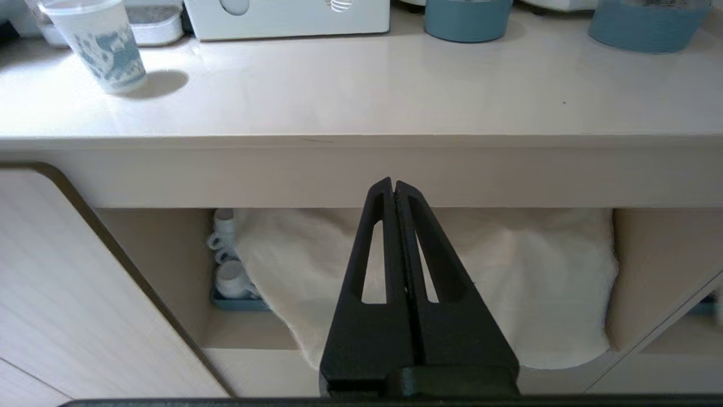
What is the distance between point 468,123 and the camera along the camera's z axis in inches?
13.96

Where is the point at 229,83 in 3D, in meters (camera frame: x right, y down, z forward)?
(-0.154, -0.143, 0.428)

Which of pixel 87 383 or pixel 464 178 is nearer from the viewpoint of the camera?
pixel 464 178

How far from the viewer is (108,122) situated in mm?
372

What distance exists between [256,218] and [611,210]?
2.171ft

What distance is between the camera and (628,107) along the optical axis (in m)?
0.369

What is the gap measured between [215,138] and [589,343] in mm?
724

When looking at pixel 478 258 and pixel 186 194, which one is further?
pixel 478 258

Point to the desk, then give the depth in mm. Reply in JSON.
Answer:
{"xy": [362, 102], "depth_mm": 388}

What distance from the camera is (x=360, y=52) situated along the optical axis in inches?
18.97

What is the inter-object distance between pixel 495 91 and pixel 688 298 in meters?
0.456

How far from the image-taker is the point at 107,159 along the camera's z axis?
375mm

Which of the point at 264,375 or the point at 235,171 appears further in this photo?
the point at 264,375

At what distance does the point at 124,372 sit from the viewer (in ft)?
2.484

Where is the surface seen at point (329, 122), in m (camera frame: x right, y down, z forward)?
(-0.032, -0.081, 0.360)

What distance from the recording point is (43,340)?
66.0 centimetres

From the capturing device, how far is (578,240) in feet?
2.106

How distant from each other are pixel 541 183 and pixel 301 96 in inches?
10.69
